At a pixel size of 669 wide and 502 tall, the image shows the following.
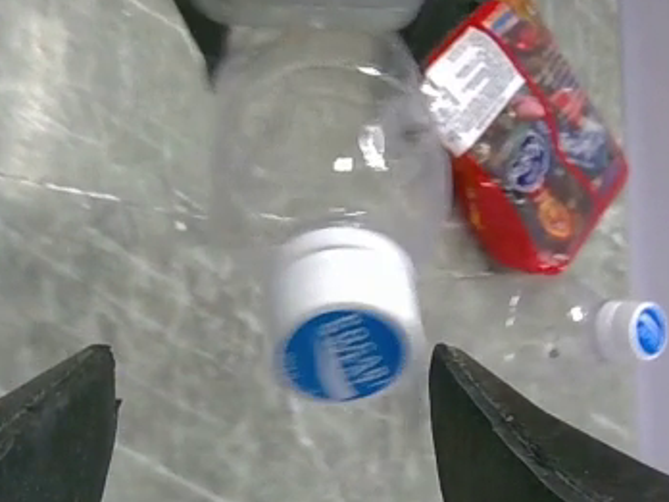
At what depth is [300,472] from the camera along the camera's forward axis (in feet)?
1.635

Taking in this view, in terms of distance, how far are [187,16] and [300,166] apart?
0.090 meters

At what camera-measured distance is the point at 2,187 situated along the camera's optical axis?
42.4 centimetres

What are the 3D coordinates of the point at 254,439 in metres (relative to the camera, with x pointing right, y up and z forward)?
(-0.052, -0.122, 0.484)

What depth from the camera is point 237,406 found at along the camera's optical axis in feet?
1.578

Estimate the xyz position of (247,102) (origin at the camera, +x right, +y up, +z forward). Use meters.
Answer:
(-0.020, 0.034, 0.173)

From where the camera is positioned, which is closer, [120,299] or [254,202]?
[254,202]

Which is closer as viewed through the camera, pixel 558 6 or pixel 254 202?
pixel 254 202

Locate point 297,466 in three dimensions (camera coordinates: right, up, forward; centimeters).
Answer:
(-2.5, -14.3, 49.8)

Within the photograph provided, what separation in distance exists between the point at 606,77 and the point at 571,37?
0.186 ft

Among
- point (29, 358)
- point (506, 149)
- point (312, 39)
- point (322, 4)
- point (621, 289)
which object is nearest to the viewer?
point (322, 4)

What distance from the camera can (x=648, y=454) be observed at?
2.282ft

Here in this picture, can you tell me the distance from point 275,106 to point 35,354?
30.8cm

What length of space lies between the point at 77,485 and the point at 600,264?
65.2cm

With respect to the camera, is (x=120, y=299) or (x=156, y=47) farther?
(x=156, y=47)

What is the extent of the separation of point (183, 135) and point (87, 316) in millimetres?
135

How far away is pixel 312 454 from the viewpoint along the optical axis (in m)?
0.505

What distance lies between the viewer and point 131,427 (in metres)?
0.441

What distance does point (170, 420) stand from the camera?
0.455 m

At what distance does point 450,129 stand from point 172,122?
197 millimetres

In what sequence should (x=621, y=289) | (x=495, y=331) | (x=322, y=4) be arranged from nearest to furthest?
1. (x=322, y=4)
2. (x=495, y=331)
3. (x=621, y=289)

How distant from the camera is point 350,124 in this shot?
16.1 cm

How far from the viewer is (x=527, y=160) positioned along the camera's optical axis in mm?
588
